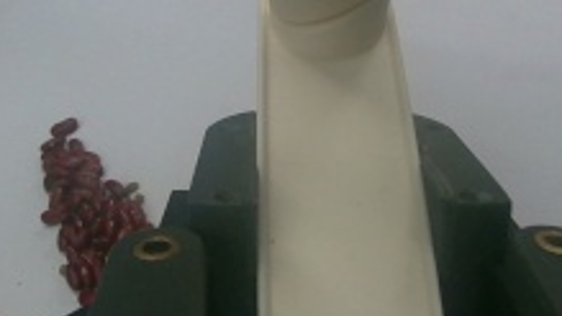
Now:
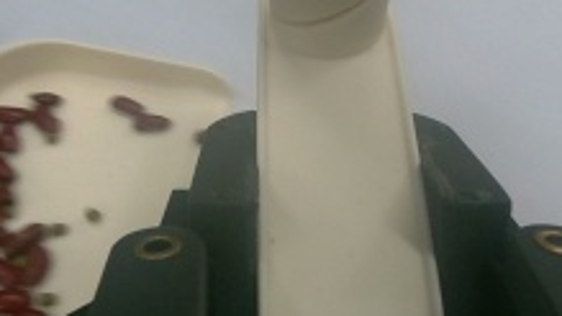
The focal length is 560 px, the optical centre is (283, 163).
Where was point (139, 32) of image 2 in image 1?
out of view
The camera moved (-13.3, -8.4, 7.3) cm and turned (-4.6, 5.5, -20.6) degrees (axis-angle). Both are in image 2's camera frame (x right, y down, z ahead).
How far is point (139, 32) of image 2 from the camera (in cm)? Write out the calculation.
Same point in image 1: out of view, so can't triangulate
Depth by eye: about 28.1 cm
